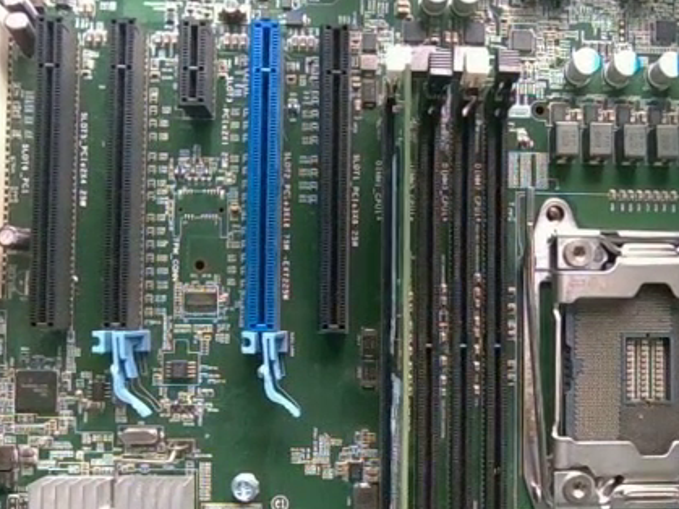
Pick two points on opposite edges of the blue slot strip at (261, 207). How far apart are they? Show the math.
True size ≈ 10.9 cm
Endpoints: (253, 21), (271, 399)
Apparent size = √((271 - 253)² + (399 - 21)²) = 378 px
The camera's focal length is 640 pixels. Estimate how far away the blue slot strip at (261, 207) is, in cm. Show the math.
Distance from the camera = focal length · true size / apparent size = 640 · 10.9 / 378 = 18.5 cm
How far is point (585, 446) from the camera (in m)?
0.190
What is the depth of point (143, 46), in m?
0.189
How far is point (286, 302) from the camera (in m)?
0.192
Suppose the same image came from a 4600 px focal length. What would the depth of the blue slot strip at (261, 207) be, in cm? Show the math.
Distance from the camera = focal length · true size / apparent size = 4600 · 10.9 / 378 = 132.6 cm
